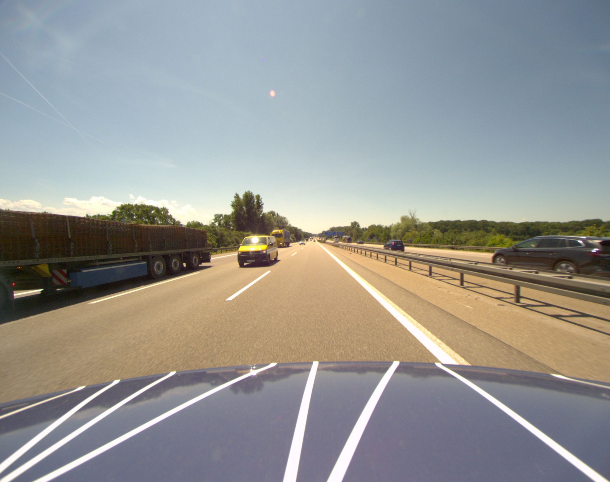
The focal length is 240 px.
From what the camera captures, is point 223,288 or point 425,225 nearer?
point 223,288

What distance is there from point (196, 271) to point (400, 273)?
11141 millimetres

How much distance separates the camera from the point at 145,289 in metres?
9.20

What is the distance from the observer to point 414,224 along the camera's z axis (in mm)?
75822

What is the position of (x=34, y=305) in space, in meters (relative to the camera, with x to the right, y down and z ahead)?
(-7.86, 1.89, 7.35)

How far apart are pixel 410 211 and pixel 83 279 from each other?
81135mm

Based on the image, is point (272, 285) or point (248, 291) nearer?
point (248, 291)

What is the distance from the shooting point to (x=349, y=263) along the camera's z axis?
15626mm

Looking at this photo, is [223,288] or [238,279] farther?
[238,279]

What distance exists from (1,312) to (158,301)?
2.90 m

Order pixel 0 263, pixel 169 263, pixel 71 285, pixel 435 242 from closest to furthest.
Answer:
pixel 0 263 < pixel 71 285 < pixel 169 263 < pixel 435 242

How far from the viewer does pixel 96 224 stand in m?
8.13

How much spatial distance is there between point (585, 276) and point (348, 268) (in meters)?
8.75

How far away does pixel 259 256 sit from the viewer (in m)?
14.4

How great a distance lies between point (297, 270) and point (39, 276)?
9213 mm

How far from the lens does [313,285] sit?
8490mm

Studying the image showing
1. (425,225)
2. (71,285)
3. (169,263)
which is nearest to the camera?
(71,285)

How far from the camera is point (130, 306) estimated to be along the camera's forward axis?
683 centimetres

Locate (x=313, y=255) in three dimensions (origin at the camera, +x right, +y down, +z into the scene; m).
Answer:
(0.94, 1.46, 23.49)

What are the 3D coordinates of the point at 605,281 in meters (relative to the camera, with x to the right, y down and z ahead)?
(8.71, 1.18, 6.44)

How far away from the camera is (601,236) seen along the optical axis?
2270cm

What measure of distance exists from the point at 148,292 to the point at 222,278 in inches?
119

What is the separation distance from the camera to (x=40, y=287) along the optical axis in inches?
288
